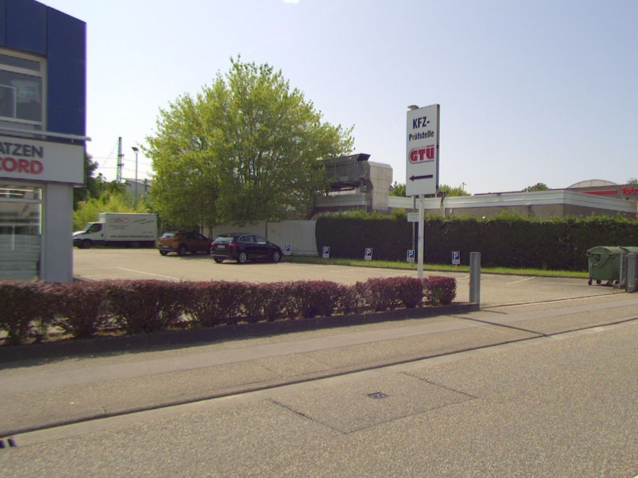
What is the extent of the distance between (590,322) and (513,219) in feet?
57.4

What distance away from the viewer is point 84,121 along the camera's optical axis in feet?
45.1

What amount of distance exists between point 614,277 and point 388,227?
1417cm

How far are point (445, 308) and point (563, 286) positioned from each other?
8936 mm

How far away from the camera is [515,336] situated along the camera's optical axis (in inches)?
333

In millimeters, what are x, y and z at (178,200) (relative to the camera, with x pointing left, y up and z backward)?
(8792, 2321, -33928)

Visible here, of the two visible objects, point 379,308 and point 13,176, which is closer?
point 379,308

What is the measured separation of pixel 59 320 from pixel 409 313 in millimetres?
5909

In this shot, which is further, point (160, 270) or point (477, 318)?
point (160, 270)

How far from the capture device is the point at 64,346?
659 cm

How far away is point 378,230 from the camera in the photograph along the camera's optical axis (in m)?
30.8

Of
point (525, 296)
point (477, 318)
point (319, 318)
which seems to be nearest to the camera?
point (319, 318)

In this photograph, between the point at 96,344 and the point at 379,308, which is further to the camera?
the point at 379,308

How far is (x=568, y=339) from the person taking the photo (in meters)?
8.28

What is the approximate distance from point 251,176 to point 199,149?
169 inches

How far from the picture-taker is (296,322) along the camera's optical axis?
852 cm

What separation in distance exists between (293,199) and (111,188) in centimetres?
3662

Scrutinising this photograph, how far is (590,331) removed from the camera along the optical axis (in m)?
9.20

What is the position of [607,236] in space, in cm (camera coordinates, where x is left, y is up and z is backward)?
(-1429, 14, -2433)

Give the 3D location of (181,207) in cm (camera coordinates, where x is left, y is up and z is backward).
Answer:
(852, 188, -3371)

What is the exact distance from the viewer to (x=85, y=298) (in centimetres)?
696

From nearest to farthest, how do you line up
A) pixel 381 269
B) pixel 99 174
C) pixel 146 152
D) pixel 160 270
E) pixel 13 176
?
pixel 13 176
pixel 160 270
pixel 381 269
pixel 146 152
pixel 99 174

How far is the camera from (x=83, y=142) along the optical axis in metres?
13.7
